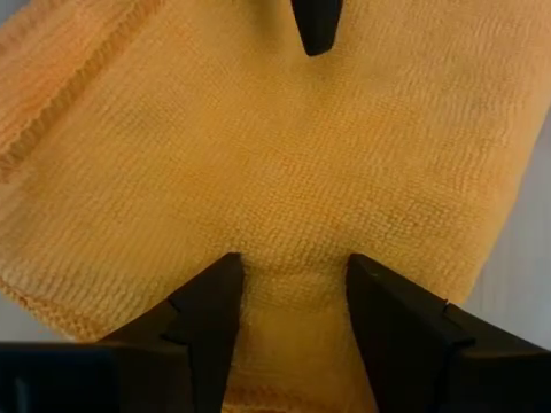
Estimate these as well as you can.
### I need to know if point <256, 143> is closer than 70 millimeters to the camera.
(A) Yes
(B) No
B

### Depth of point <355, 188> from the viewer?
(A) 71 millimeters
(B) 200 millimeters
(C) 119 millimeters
C

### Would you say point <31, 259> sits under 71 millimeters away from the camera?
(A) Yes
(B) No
B

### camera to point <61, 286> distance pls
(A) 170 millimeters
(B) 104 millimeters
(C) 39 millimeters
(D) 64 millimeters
B

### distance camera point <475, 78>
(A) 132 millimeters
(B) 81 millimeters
A

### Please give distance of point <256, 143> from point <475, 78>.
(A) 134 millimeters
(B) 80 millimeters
B

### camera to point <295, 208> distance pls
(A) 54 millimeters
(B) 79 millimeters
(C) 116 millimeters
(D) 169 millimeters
C

